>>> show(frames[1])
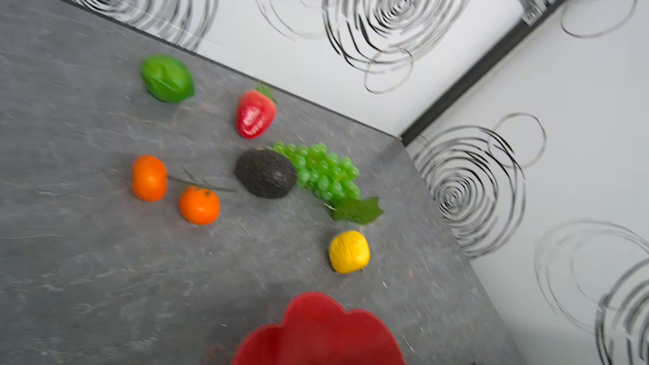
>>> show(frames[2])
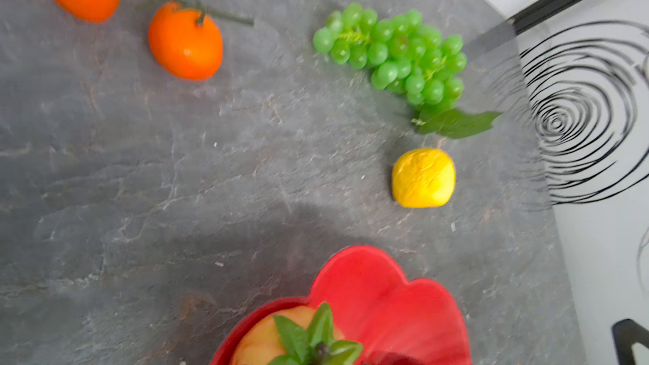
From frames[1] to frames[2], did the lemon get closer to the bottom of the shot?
No.
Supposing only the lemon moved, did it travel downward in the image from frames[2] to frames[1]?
Yes.
